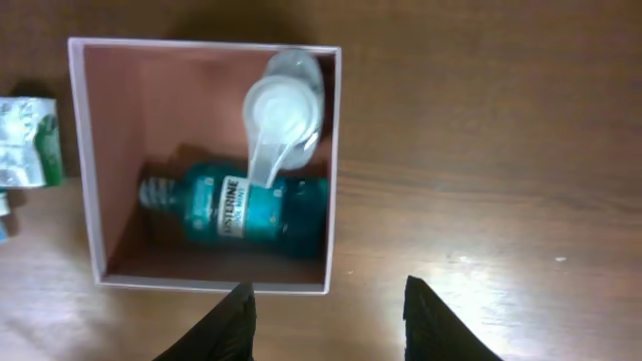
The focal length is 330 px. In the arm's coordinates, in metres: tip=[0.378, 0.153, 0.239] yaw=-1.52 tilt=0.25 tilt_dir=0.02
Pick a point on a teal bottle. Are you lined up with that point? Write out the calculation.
Teal bottle: at (231, 211)
Going straight down, the gripper lands at: (317, 171)
Error right in the image: about -0.082 m
Error up in the image: about -0.033 m
Image right, in the arm's axes = (cos(yaw), sin(yaw)) = (cos(-1.52), sin(-1.52)) = (0.051, -0.999)
Image up, in the arm's axes = (-sin(yaw), cos(yaw)) = (0.999, 0.051)
Move = error right * image right + error up * image up = -0.082 * (0.051, -0.999) + (-0.033) * (0.999, 0.051) = (-0.037, 0.080) m
Target = tip + move = (0.378, 0.153) + (-0.037, 0.080) = (0.341, 0.233) m
Distance to move = sqrt((-0.037)^2 + 0.080^2) = 0.088 m
Lined up (within 0.02 m)? 0.088 >= 0.02, so no
